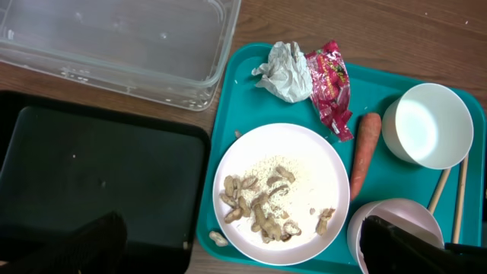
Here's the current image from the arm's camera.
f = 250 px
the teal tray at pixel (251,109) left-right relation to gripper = right
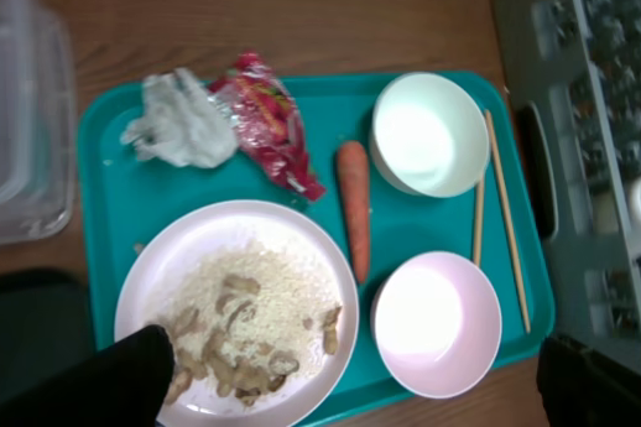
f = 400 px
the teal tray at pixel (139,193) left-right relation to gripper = left
